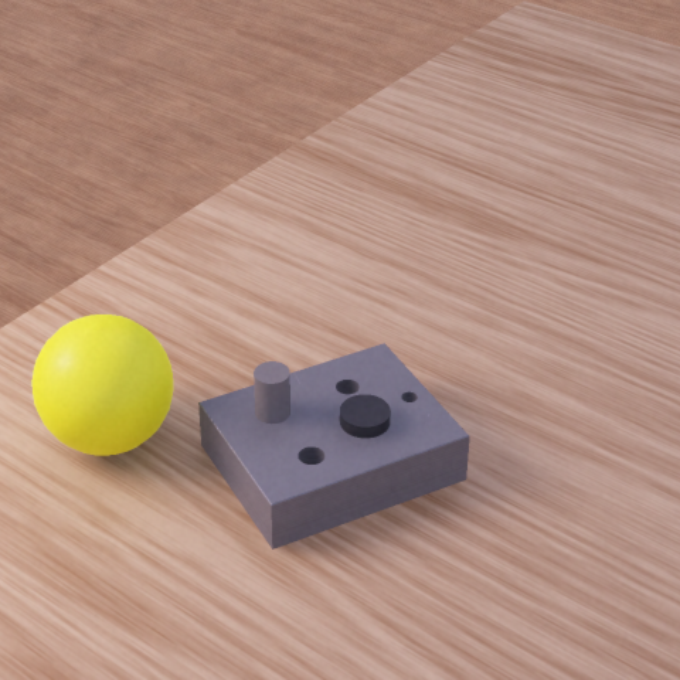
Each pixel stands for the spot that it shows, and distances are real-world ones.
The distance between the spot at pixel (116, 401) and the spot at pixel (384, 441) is 123 mm.
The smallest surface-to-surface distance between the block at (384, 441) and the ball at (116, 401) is 13 mm.
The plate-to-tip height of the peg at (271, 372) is 24 mm.
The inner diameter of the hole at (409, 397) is 8 mm.
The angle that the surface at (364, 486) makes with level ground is 90°.
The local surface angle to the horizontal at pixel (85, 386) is 51°.
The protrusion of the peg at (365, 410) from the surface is 7 mm.
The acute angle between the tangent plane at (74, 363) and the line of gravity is 54°.
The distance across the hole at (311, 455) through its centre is 12 mm.
